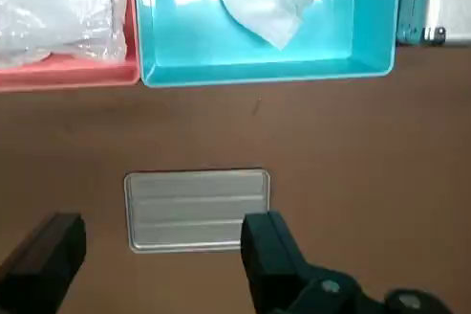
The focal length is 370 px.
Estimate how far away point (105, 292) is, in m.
0.653
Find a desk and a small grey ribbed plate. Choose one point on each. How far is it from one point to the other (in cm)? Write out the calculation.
Desk: pixel (357, 157), depth ≈ 60.1 cm
Small grey ribbed plate: pixel (195, 207), depth ≈ 61.6 cm
Gap in the image plane ≈ 27.8 cm
Depth gap = 61.6 - 60.1 = 1.5 cm
Total distance = √(gap in the image plane² + depth gap²) = √(27.8² + 1.5²) = 27.8 cm
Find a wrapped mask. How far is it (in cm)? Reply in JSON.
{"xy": [44, 17], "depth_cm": 53.1}
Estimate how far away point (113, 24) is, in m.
0.536
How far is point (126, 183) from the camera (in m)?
0.605
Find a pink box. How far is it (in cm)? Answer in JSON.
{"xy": [4, 77], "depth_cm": 54.6}
